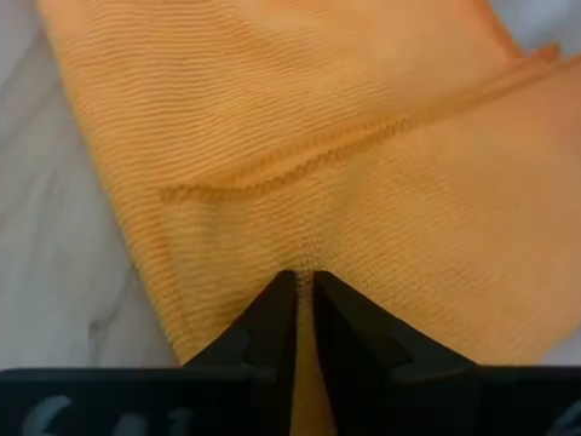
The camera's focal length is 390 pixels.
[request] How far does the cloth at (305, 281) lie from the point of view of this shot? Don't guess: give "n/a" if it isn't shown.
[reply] About 10.1 cm.
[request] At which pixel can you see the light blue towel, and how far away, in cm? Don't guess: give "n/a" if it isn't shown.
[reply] n/a
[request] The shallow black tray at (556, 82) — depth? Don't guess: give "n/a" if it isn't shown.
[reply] n/a
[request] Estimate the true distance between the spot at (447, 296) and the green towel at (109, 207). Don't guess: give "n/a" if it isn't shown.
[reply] n/a
